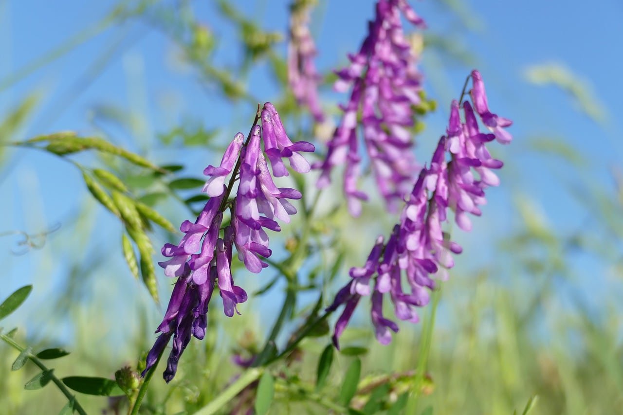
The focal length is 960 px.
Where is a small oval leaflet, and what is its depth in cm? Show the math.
Location: (93, 386)
Edge pixels: (61, 379), (122, 390)
Size in pixels = sqrt((122 - 61)^2 + (390 - 379)^2) = 62 px
Real size: about 1.5 cm
Distance from the camera = focal length * real size / size in pixels = 960 * 1.5 / 62 = 23.2 cm
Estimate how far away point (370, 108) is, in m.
0.318
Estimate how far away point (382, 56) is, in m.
0.318
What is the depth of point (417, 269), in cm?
23.9
